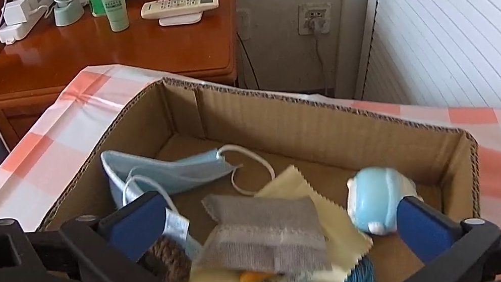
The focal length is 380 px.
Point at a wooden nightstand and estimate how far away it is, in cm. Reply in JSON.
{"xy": [134, 52], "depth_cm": 56.2}
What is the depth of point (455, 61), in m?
0.545
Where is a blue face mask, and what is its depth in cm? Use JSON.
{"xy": [174, 173], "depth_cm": 23.8}
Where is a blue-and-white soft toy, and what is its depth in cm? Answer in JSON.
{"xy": [375, 199], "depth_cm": 23.3}
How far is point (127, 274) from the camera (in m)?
0.064
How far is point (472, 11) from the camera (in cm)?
47.9
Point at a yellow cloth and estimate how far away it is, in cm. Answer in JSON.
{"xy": [335, 214], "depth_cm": 26.8}
